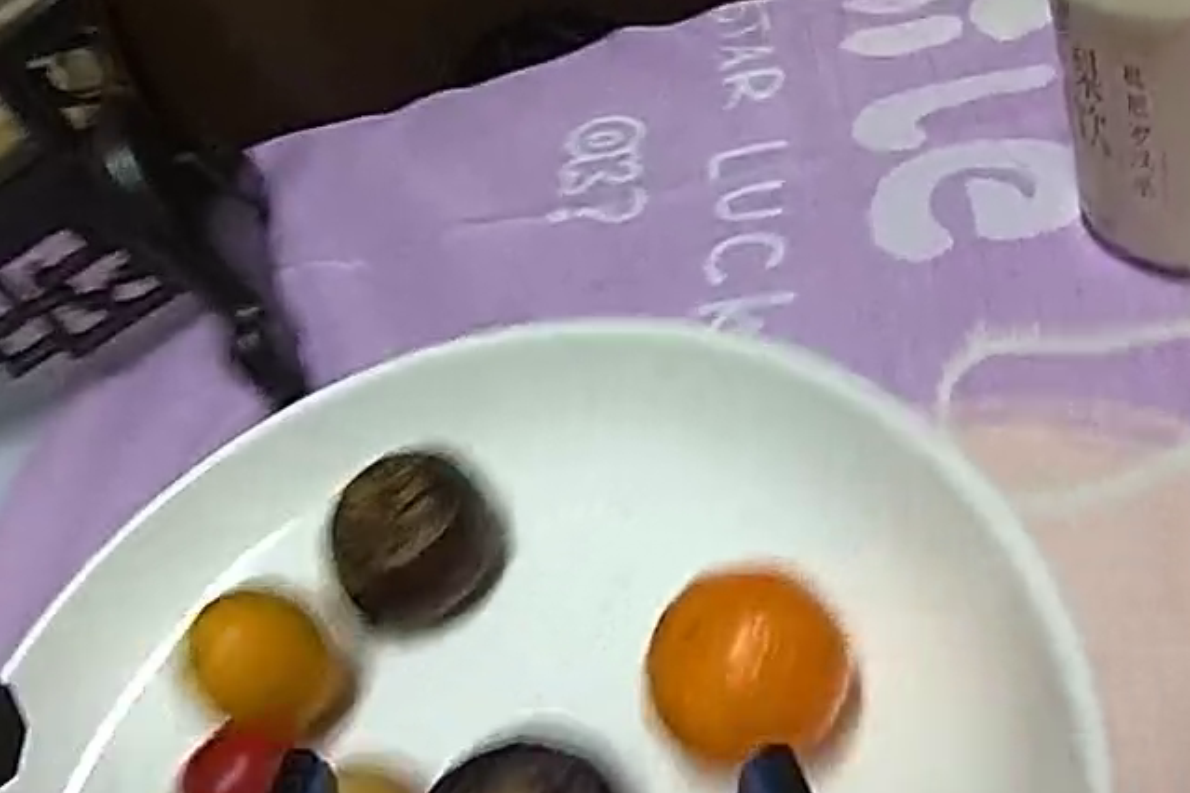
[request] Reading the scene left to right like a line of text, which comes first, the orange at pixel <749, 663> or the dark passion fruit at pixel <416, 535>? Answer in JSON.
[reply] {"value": "the dark passion fruit"}
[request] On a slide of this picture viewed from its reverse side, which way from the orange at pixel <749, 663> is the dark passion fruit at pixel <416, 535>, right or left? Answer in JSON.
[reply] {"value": "right"}
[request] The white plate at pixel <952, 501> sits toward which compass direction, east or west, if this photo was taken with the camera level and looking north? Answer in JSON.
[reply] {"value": "east"}
